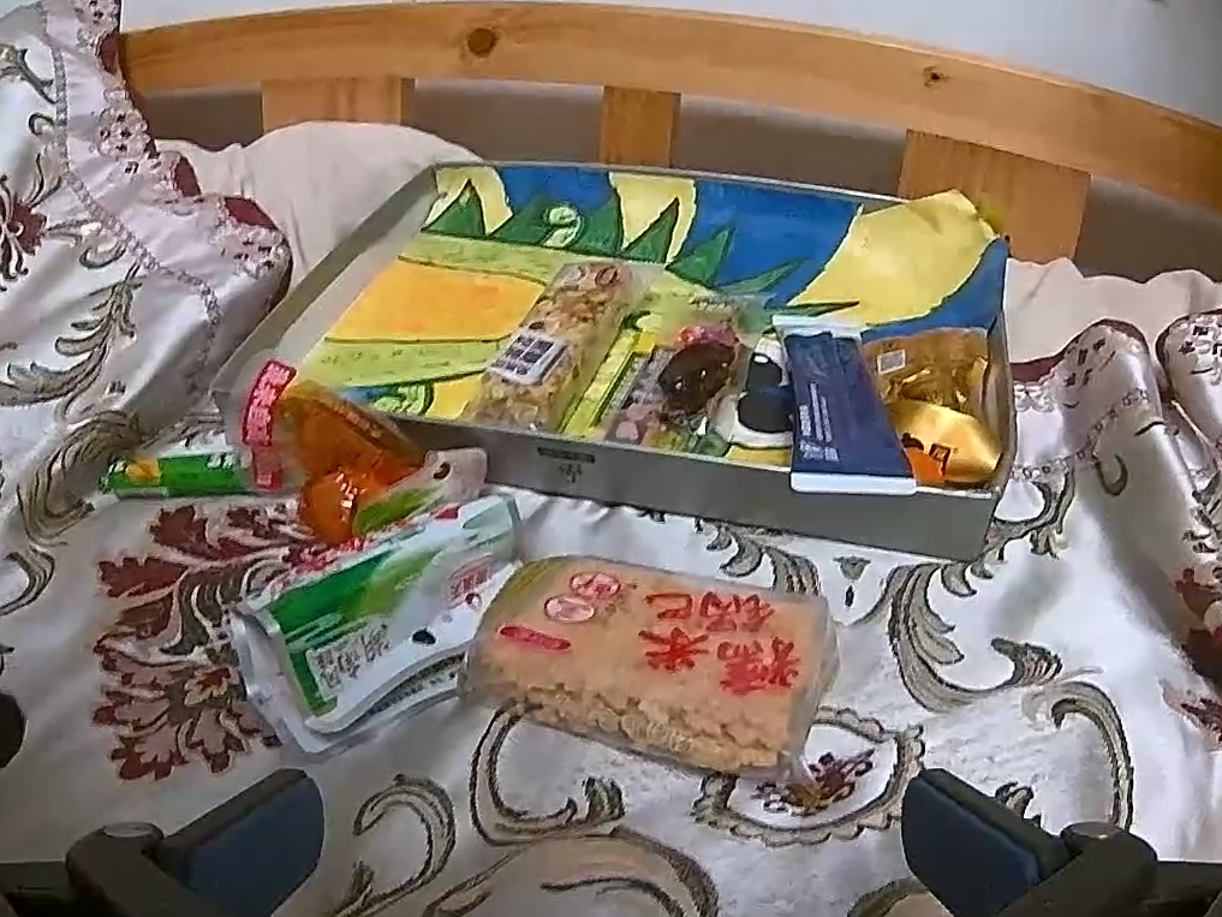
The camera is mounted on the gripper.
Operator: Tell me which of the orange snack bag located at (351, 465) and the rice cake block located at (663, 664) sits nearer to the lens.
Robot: The rice cake block is closer to the camera.
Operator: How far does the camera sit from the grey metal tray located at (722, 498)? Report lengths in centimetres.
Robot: It's roughly 33.3 centimetres from the lens.
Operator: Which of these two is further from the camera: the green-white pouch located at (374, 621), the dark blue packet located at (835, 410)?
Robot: The dark blue packet sits farther back.
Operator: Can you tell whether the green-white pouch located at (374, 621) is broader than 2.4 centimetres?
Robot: yes
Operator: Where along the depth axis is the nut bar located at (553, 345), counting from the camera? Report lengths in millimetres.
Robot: The camera is 383 millimetres from the nut bar located at (553, 345).
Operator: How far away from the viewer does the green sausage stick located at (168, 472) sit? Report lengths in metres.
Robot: It's roughly 0.360 metres from the lens.
